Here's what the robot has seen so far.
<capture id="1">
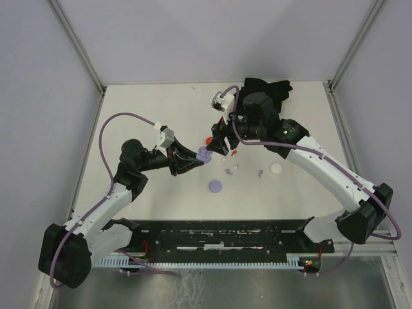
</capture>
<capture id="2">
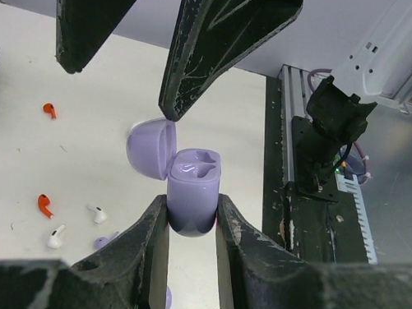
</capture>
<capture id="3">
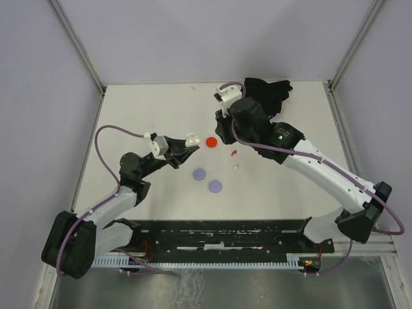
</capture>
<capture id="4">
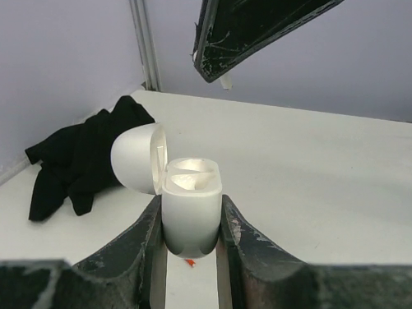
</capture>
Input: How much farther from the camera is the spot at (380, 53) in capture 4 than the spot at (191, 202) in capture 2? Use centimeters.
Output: 57.1 cm
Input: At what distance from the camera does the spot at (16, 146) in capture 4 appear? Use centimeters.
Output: 62.9 cm
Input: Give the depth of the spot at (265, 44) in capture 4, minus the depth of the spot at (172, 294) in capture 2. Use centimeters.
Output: -18.9 cm
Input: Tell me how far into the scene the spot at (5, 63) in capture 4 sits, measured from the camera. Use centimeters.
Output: 57.9 cm
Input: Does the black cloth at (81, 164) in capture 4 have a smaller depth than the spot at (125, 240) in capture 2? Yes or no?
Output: No
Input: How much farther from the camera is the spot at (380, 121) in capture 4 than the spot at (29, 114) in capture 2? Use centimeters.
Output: 18.3 cm
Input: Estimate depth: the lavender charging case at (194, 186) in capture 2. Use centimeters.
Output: 11.5 cm
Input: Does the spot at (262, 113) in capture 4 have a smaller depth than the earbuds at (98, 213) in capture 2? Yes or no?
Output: No
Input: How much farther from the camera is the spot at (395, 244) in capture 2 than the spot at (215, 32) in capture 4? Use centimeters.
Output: 31.7 cm
